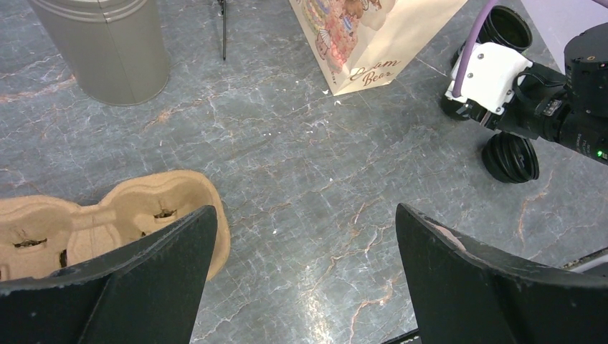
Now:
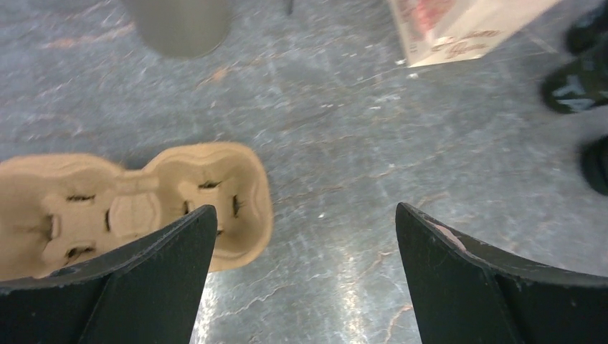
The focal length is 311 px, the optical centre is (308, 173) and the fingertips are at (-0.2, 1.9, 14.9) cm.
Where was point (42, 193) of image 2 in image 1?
out of view
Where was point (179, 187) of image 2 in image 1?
[135, 220]
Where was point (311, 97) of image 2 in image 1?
[252, 128]
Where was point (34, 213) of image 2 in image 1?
out of view
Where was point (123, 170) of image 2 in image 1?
[79, 207]
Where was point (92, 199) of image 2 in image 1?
[43, 243]
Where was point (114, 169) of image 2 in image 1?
[69, 206]
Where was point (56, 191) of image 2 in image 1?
[4, 238]
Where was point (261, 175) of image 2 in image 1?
[215, 197]
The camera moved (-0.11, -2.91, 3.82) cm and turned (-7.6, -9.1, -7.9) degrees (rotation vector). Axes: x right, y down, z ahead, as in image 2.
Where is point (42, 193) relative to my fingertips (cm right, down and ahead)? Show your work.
Same point in image 1: out of view, so can't triangulate
Depth by eye ≈ 25.8 cm
Right of the camera ≈ -22.4 cm
Down from the camera ≈ 1.7 cm
From the fingertips = (right, down, depth) - fingertips = (-22.4, 1.7, 25.8) - (-0.2, 1.9, 14.9) = (-22.2, -0.2, 10.9) cm
Is that point where the fingertips would close? no
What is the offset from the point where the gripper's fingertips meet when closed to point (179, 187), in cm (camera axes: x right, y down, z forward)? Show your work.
Same point in image 1: (135, 220)
Lens distortion: small
Corrected for the turn = (135, 220) rotated by (7.6, 9.1, 7.9) degrees = (194, 158)
Shift in y = 158 - 187 = -29 px
Pixels from centre = 158 - 173 = -15 px
Depth = (focal length · move down - pixels from centre · move ahead) / shift = (311 · (-2.91) - (-15) · 3.82) / (-29) = (-905.01 - (-57.3)) / (-29) = -847.71 / (-29) = 29.2 cm
Right of the camera = (x - centre x) · depth / focal length = (179 - 308) · 29.2 / 311 = -12.1 cm
Down from the camera = (y - centre y) · depth / focal length = (187 - 173) · 29.2 / 311 = 1.3 cm
From the fingertips = (right, down, depth) - fingertips = (-12.1, 1.3, 29.2) - (-0.2, 1.9, 14.9) = (-11.9, -0.6, 14.3) cm
Is that point where the fingertips would close? no
